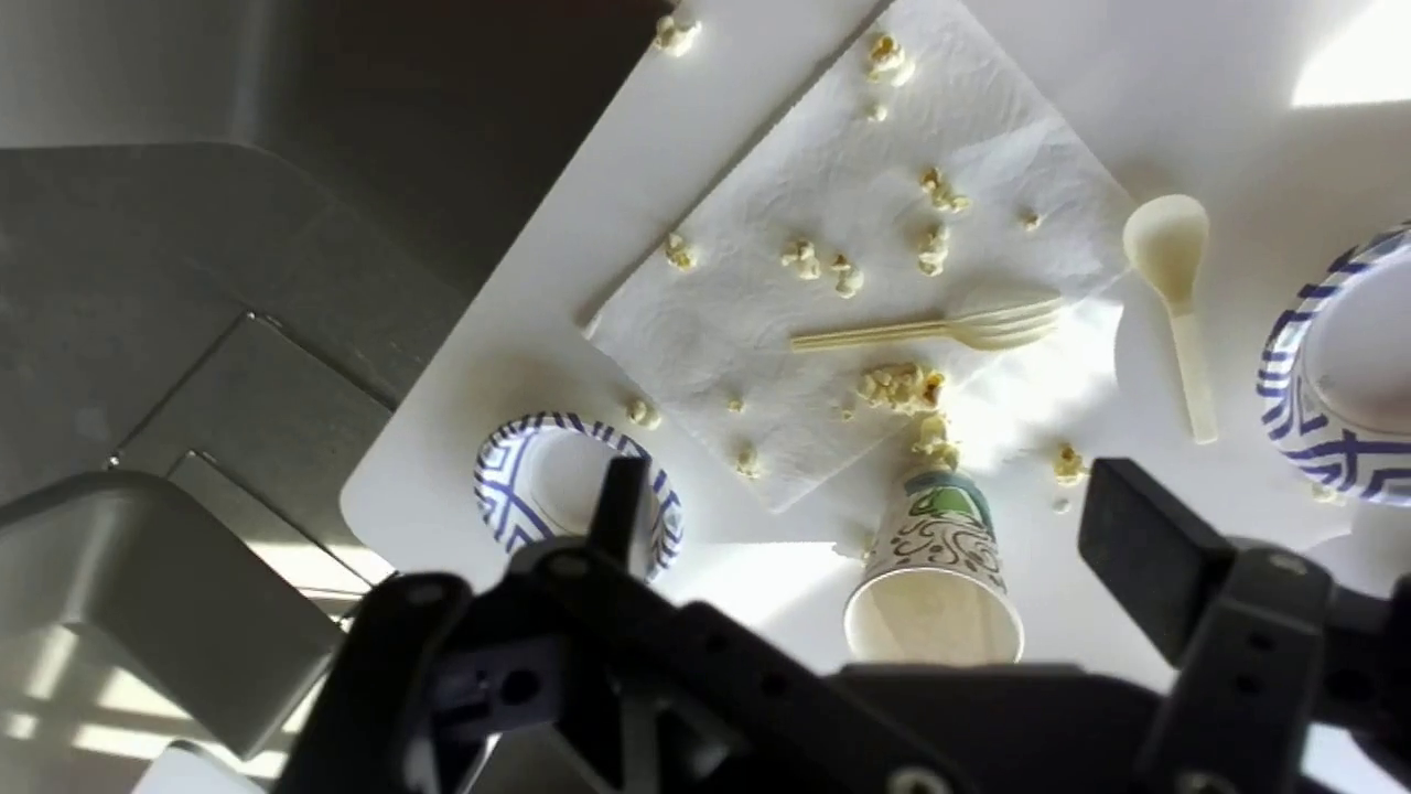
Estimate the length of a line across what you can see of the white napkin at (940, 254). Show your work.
True size ≈ 25.2 cm
Endpoints: (755, 447), (1066, 125)
Size in pixels = √((1066 - 755)² + (447 - 125)²) = 448 px
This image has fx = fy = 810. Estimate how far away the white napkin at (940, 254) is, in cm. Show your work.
Depth = focal length × true size / size in pixels = 810 × 25.2 / 448 = 45.6 cm
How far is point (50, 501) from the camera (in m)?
1.174
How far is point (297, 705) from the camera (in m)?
1.399
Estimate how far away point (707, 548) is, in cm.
57.5
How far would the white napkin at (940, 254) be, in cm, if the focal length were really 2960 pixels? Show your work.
Depth = focal length × true size / size in pixels = 2960 × 25.2 / 448 = 166.5 cm
